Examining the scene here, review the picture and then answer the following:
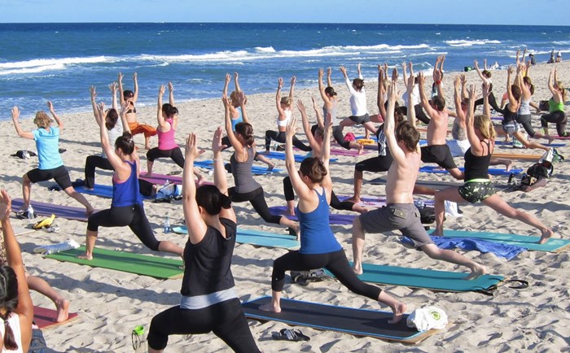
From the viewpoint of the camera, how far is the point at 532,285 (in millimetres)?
7102

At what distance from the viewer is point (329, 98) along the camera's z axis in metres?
12.7

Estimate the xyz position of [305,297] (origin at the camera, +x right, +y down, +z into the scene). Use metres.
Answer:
(0.20, 1.15, 7.11)

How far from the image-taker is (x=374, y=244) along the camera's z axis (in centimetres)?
884

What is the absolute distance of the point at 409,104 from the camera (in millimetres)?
8508

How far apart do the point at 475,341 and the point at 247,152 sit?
13.2 feet

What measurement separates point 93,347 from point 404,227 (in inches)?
117

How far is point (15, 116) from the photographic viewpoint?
1024cm

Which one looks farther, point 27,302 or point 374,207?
point 374,207

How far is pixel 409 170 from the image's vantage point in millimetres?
7031

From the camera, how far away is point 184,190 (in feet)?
15.4

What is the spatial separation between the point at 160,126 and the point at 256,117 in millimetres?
9079

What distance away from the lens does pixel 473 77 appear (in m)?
33.0

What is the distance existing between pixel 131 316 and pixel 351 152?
8925 mm

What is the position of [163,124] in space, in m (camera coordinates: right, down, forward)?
(-1.97, -0.84, 12.15)

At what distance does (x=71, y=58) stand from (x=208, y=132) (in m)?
35.3

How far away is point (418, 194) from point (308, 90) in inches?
733

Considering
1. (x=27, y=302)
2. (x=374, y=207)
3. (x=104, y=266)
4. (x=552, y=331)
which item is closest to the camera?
(x=27, y=302)

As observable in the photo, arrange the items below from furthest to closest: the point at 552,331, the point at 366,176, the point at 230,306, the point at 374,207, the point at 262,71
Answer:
the point at 262,71 > the point at 366,176 > the point at 374,207 > the point at 552,331 > the point at 230,306

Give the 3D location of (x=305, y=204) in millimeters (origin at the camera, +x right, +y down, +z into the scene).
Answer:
(166, 225, 6004)

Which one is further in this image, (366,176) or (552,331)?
(366,176)

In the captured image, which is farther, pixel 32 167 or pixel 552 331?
pixel 32 167

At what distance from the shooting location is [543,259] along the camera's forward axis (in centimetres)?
791
